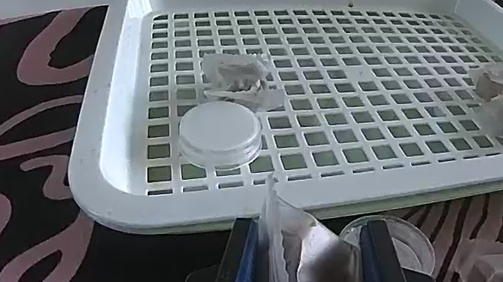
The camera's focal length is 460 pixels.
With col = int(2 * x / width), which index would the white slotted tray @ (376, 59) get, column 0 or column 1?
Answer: column 1
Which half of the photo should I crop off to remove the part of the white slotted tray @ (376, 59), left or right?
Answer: right
